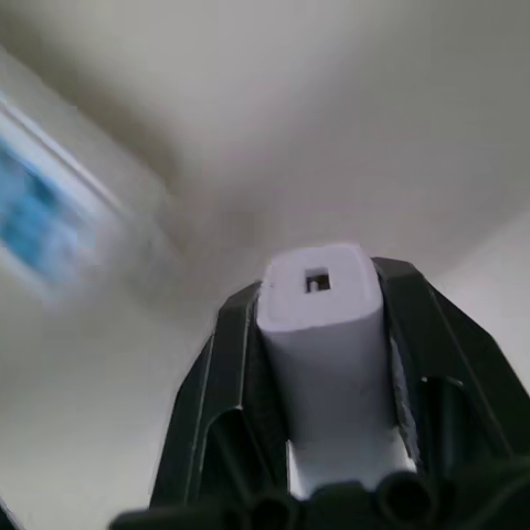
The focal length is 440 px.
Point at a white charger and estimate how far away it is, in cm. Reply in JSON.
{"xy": [321, 332], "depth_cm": 7.1}
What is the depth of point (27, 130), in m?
0.137
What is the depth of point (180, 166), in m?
0.144
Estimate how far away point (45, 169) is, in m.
0.137
